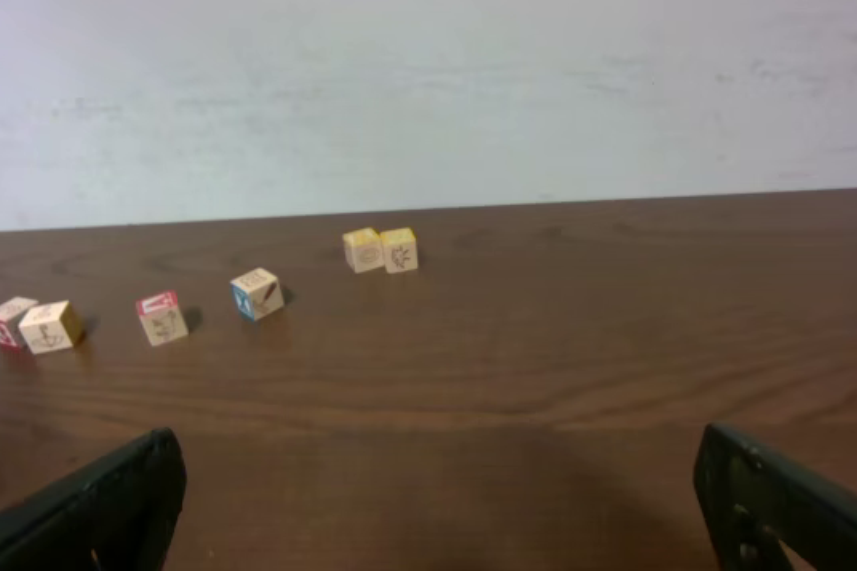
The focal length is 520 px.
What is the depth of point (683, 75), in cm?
51.5
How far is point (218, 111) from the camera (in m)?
0.56
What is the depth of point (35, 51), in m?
0.54
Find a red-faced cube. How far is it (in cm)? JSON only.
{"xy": [2, 320], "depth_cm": 41.2}
